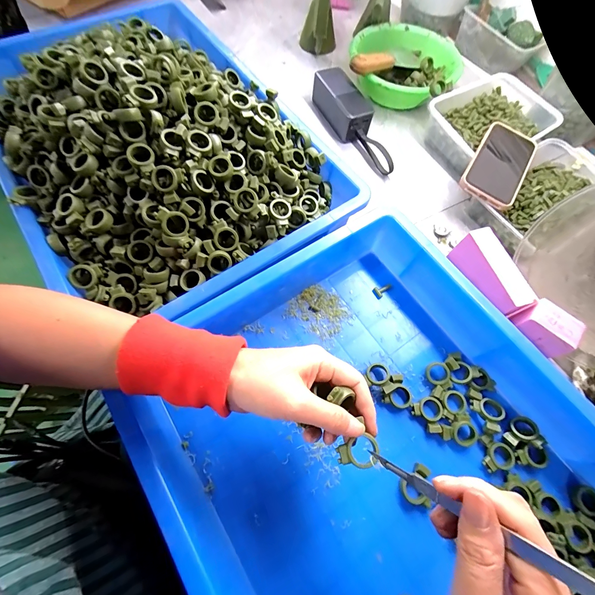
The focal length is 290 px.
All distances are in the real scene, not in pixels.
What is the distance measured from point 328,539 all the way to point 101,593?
208mm

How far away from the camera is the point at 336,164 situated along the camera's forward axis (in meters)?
0.393

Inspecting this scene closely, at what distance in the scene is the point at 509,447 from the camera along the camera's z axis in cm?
31.5

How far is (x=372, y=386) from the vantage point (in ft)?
1.113

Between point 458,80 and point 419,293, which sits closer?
point 419,293

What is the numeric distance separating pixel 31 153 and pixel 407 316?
0.504 metres

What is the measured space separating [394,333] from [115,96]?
1.453ft

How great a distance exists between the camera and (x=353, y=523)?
0.942ft

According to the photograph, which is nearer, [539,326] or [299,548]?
[299,548]

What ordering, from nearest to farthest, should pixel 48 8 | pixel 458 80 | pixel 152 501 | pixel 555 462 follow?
pixel 152 501, pixel 555 462, pixel 458 80, pixel 48 8

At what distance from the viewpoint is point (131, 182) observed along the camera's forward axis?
316mm

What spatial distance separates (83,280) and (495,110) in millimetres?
689

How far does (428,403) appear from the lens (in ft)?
1.108

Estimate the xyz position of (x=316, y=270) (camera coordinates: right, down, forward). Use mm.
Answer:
(23, -34, 367)

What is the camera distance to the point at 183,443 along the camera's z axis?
0.309 metres

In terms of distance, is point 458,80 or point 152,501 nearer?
point 152,501

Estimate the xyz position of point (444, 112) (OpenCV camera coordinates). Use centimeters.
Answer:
(26.5, -33.3, 51.9)

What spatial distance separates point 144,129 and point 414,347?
16.08 inches

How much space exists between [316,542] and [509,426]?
245 millimetres

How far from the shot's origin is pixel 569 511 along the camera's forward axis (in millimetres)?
298

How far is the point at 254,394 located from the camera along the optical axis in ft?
0.698

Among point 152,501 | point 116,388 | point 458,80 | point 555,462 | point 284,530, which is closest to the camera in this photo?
point 152,501

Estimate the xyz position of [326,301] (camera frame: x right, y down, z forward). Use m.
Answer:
(0.038, 0.005, 0.385)
